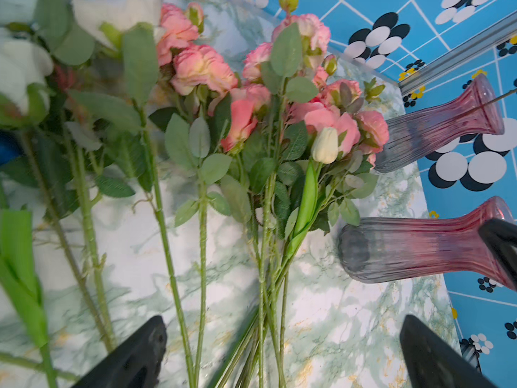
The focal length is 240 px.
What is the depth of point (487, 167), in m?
0.63
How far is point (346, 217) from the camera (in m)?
0.36
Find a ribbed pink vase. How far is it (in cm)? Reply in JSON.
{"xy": [425, 129], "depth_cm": 44.7}
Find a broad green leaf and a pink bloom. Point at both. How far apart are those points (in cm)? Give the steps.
Broad green leaf: at (139, 53), depth ≈ 20.4 cm
Pink bloom: at (201, 67), depth ≈ 25.9 cm
Gap in the image plane ≈ 3.9 cm
Depth gap = 25.9 - 20.4 = 5.5 cm
Distance = √(gap in the image plane² + depth gap²) = √(3.9² + 5.5²) = 6.7 cm
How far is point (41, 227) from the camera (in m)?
0.20
